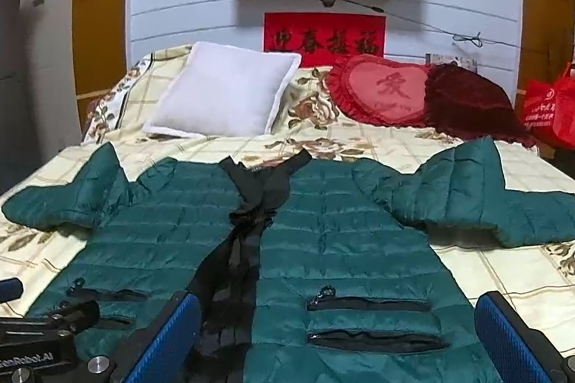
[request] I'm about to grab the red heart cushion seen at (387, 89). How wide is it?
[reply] 30cm
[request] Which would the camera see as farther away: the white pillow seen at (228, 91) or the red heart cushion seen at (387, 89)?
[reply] The red heart cushion
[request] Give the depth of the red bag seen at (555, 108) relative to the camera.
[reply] 99cm
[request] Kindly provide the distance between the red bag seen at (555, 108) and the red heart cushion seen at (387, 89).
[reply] 65cm
